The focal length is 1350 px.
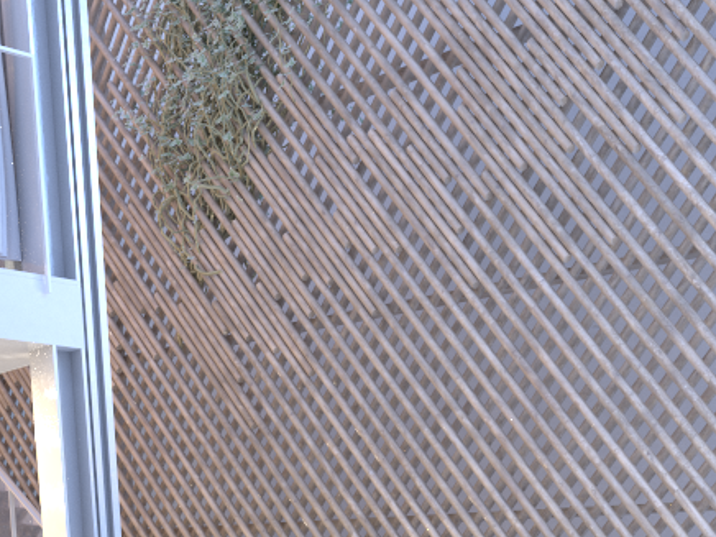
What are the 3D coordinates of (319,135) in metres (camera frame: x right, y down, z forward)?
(-0.14, -0.45, 6.07)

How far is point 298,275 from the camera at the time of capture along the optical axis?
20.0 feet

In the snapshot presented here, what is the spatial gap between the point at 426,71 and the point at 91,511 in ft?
7.99

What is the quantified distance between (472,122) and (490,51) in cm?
21

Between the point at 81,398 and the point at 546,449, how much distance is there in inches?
69.8

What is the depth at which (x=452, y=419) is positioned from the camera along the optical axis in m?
7.29

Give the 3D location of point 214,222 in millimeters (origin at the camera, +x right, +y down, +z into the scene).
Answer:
(-605, -158, 6619)

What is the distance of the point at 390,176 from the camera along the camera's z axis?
574 centimetres

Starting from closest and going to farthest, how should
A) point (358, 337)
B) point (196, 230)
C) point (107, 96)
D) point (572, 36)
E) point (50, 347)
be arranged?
point (50, 347), point (572, 36), point (358, 337), point (196, 230), point (107, 96)

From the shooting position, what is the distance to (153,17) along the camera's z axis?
23.2 feet

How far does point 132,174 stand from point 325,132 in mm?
1288

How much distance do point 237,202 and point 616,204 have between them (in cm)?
194

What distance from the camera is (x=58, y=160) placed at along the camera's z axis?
13.6 ft

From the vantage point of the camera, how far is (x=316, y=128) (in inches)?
239

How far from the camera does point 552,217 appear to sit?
5.12 metres

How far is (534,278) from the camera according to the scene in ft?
16.9

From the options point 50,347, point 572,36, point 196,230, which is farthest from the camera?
point 196,230

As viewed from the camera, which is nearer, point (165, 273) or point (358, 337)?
point (358, 337)

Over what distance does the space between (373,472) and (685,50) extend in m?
1.83

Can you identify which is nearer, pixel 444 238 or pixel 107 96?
pixel 444 238

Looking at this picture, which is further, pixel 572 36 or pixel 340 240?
pixel 340 240

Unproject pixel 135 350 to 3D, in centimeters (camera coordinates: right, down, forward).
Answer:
(-104, 37, 700)

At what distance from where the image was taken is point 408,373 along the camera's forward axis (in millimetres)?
5541
